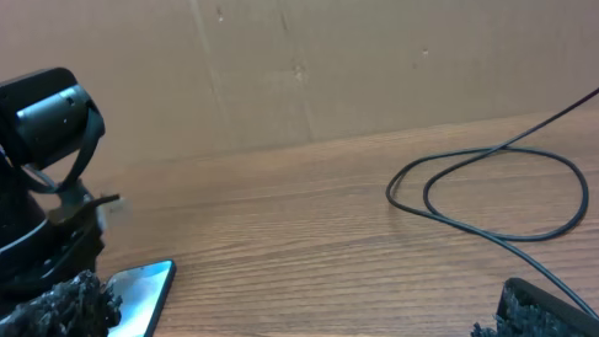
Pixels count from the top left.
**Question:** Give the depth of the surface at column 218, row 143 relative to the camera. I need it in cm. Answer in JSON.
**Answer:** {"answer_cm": 69.9}

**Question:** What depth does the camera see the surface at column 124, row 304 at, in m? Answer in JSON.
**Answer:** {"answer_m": 0.398}

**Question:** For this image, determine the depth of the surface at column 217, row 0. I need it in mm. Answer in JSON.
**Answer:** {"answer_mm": 590}

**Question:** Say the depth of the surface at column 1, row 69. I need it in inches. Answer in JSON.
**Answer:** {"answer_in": 29.3}

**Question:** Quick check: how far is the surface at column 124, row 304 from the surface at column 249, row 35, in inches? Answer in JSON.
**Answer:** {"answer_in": 15.9}

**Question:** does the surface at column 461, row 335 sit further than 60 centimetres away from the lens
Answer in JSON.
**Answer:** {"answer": false}

